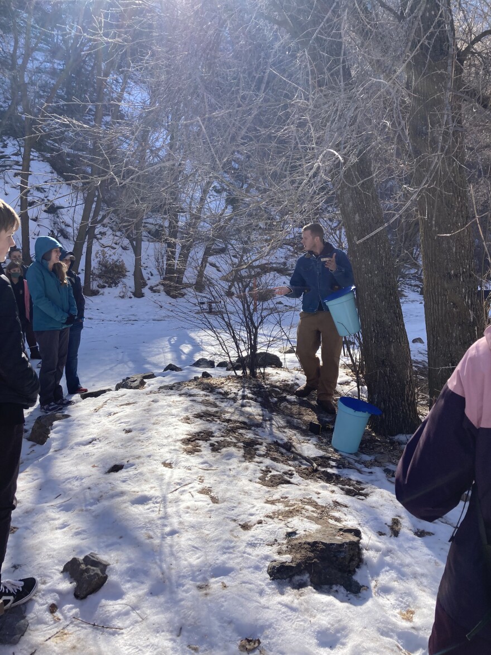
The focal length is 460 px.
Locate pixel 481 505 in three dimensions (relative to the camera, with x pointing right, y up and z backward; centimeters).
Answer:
(56, -42, -110)

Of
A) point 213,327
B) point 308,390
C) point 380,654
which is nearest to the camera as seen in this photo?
point 380,654

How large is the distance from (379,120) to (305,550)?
3.15 meters

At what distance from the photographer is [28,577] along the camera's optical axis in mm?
2201

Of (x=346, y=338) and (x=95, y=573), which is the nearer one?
(x=95, y=573)

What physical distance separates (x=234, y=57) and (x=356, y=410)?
11.8 feet

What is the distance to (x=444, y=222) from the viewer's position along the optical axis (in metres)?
3.51

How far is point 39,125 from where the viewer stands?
409 cm

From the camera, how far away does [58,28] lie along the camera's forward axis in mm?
14602

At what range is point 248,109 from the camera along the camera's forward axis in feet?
14.6

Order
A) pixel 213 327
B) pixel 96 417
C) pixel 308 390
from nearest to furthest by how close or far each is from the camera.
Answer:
pixel 96 417 < pixel 308 390 < pixel 213 327

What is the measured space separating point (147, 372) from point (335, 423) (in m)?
3.48

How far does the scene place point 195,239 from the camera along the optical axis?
5512 mm

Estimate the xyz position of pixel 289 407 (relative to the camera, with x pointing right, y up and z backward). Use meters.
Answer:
(0.44, -0.80, -4.64)

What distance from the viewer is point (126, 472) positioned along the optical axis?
3.10m

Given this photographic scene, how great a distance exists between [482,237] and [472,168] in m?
3.99

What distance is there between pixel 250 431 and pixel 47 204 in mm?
2557

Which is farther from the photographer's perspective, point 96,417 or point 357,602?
point 96,417

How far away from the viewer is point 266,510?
2.71 meters

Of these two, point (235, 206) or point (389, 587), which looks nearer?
point (389, 587)

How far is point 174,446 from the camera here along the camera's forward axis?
11.2ft

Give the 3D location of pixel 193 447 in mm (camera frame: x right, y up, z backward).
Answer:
(-382, -889, -3430)

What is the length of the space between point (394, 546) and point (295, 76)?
4.14m
